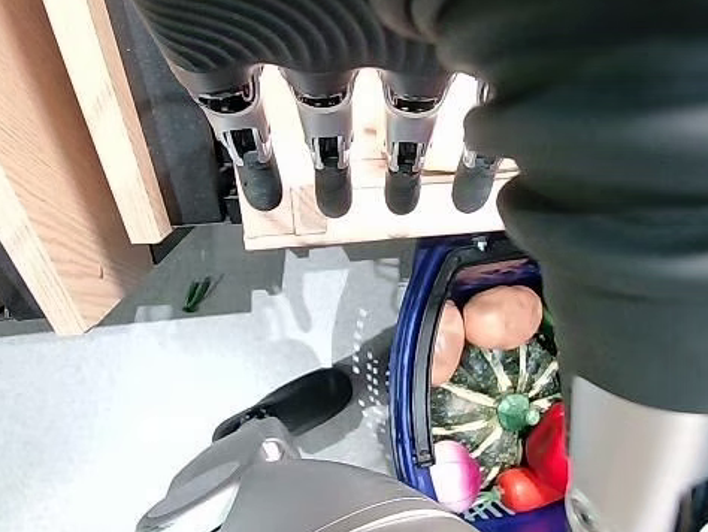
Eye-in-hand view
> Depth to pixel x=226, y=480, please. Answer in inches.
It's about 10.6 inches away.
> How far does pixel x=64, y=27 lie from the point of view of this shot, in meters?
0.201 meters or so.
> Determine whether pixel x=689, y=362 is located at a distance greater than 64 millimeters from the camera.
no
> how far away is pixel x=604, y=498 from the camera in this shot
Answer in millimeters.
Roughly 63 millimeters from the viewpoint.
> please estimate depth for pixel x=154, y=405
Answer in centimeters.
63.2 centimeters from the camera.
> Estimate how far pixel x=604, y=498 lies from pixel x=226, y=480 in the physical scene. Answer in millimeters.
It's about 251 millimeters.
